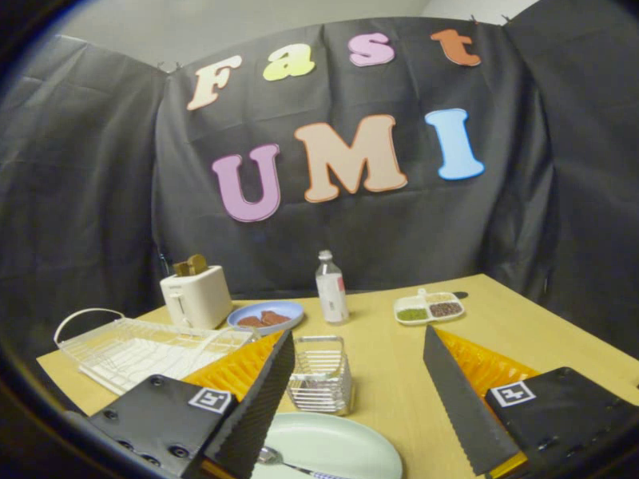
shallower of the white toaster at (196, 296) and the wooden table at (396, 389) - The wooden table.
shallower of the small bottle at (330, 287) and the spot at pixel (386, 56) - The small bottle at (330, 287).
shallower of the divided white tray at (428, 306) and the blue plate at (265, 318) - The divided white tray.
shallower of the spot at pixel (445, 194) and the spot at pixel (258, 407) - The spot at pixel (258, 407).
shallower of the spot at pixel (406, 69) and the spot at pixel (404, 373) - The spot at pixel (404, 373).
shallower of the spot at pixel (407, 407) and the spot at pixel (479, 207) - The spot at pixel (407, 407).
